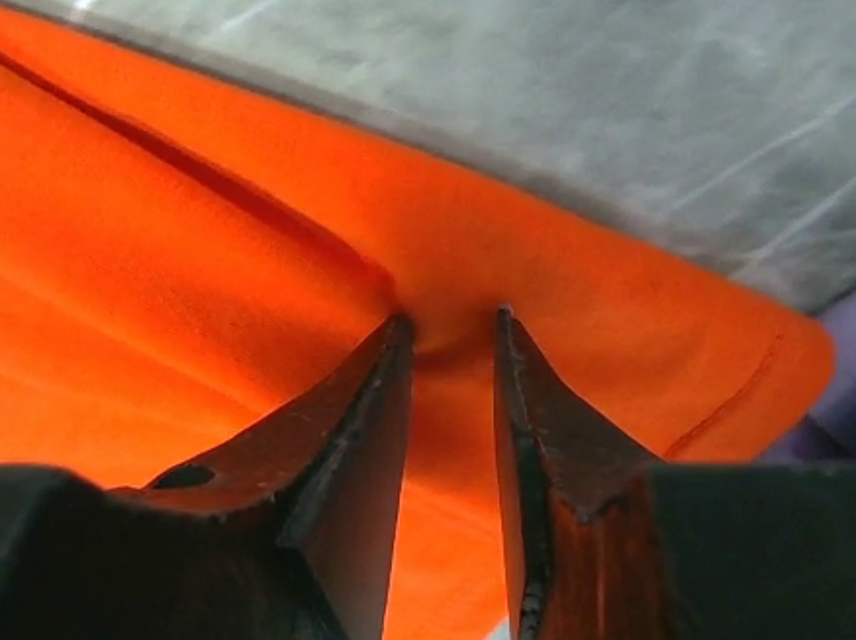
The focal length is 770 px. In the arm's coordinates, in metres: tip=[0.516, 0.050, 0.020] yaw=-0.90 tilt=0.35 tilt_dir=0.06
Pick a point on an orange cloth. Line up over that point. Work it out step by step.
Orange cloth: pixel (106, 251)
Spot straight below the gripper: (450, 332)
Offset right in the picture ≈ -0.056 m
Offset up in the picture ≈ 0.027 m
Picture right, in the arm's axes = (cos(yaw), sin(yaw)) = (cos(-0.90), sin(-0.90)) = (0.622, -0.783)
Picture up, in the arm's axes = (-sin(yaw), cos(yaw)) = (0.783, 0.622)
Move = offset right × picture right + offset up × picture up = -0.056 × (0.622, -0.783) + 0.027 × (0.783, 0.622) = (-0.014, 0.061) m
Target = tip + move = (0.516, 0.050) + (-0.014, 0.061) = (0.502, 0.111) m
Distance to move = √((-0.014)² + 0.061²) = 0.063 m
Lined up to begin with (within 0.02 m)? 0.063 ≥ 0.02, so no
